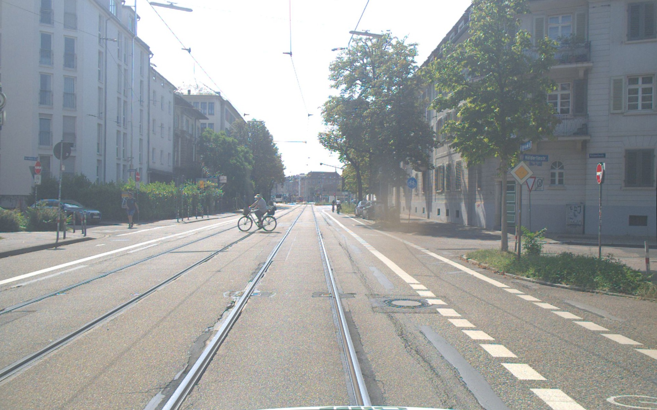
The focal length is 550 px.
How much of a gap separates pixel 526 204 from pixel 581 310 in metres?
20.2

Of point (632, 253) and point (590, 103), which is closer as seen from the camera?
point (632, 253)

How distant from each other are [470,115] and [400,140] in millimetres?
18050

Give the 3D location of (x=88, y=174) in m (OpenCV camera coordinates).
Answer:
(-18.10, -1.89, 40.74)

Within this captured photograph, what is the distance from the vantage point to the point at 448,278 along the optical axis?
36.9ft

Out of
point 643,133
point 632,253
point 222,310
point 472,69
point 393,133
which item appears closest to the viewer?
point 222,310

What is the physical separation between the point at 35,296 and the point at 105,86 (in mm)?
39046

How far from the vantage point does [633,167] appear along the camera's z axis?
25846mm

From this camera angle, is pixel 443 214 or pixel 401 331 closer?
pixel 401 331

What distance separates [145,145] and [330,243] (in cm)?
4079

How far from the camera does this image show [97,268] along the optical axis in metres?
12.0

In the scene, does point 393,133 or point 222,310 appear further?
point 393,133

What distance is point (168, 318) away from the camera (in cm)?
701

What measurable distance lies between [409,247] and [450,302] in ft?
32.5

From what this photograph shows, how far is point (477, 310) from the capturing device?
799 centimetres

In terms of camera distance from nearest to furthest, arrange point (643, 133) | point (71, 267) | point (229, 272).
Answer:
point (229, 272), point (71, 267), point (643, 133)

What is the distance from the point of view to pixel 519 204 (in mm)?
28342

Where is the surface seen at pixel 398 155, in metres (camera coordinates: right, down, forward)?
(3.82, -2.56, 32.49)

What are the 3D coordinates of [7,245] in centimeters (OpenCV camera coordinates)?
(-955, 122, 1617)

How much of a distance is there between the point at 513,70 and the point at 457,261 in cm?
496

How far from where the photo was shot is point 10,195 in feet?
126

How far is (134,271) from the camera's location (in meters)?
11.5

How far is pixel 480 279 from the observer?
438 inches
